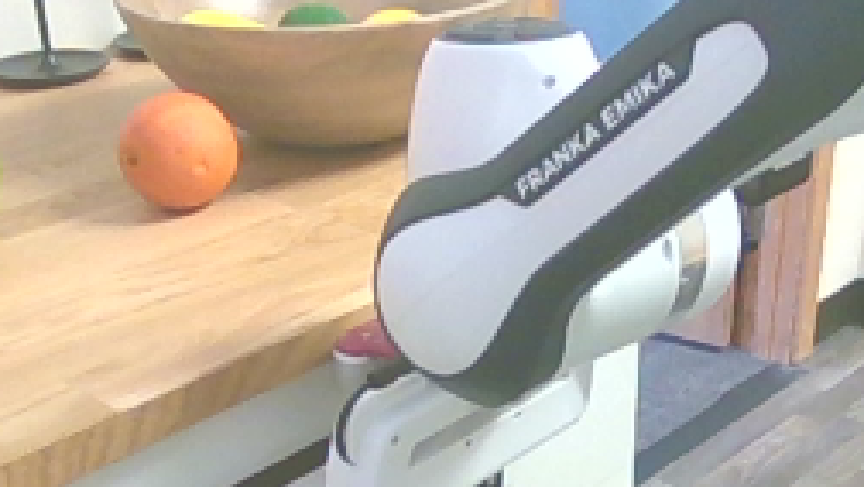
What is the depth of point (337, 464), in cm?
68.4
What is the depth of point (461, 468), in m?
0.733
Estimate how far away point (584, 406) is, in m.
0.812
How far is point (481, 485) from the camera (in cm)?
77.1
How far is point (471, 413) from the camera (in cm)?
72.5
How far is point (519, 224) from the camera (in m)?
0.514
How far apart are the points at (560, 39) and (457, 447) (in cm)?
22.2
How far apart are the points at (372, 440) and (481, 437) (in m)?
0.089
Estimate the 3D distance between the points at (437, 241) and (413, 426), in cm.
16.4
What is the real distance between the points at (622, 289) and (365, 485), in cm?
18.5
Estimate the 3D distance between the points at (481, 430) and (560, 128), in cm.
26.8
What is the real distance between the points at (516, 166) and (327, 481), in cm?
24.1
